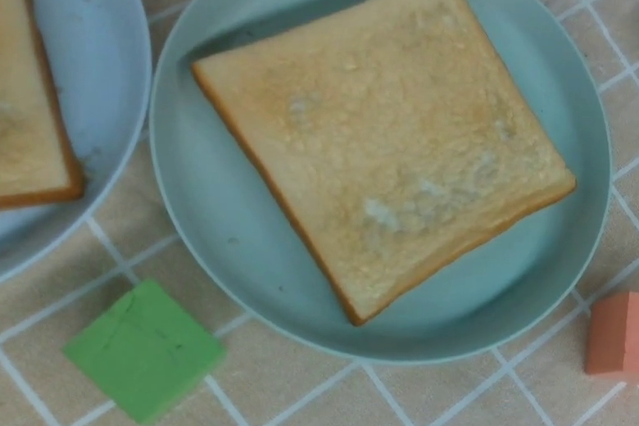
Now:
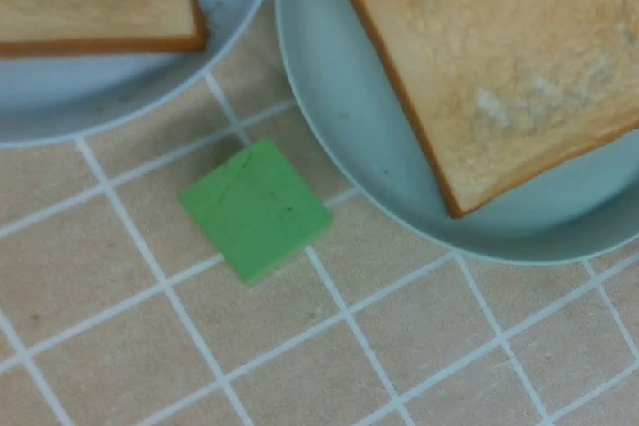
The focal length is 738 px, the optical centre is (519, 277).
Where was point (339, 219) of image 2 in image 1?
[238, 343]
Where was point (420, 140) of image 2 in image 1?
[312, 255]
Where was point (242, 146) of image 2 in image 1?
[130, 285]
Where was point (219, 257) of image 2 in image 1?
[111, 403]
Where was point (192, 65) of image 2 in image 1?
[71, 213]
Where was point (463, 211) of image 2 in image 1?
[362, 319]
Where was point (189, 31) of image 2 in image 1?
[63, 182]
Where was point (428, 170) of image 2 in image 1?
[325, 282]
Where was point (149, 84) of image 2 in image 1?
[29, 237]
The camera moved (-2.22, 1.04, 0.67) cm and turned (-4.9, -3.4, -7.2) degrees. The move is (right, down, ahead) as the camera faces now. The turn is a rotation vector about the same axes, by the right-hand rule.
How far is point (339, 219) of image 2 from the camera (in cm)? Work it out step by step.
Same point in image 1: (238, 343)
Lens distortion: small
With the camera's turn undone = (238, 343) rotated by (4.9, 3.4, 7.2) degrees = (286, 247)
Disparity in x = 286 - 339 = -53 px
Pixels from centre = 286 - 519 = -233 px
Depth = (focal length * move right - pixels from centre * move ahead) / disparity = (738 * (-2.22) - (-233) * 0.67) / (-53) = (-1638.36 - (-156.11)) / (-53) = -1482.25 / (-53) = 28.0 cm
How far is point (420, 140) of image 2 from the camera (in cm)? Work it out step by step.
Same point in image 1: (312, 255)
Lens distortion: small
With the camera's turn undone = (312, 255) rotated by (4.9, 3.4, 7.2) degrees = (365, 169)
Disparity in x = 365 - 420 = -55 px
Pixels from centre = 365 - 519 = -154 px
Depth = (focal length * move right - pixels from centre * move ahead) / disparity = (738 * (-2.22) - (-154) * 0.67) / (-55) = (-1638.36 - (-103.18)) / (-55) = -1535.18 / (-55) = 27.9 cm
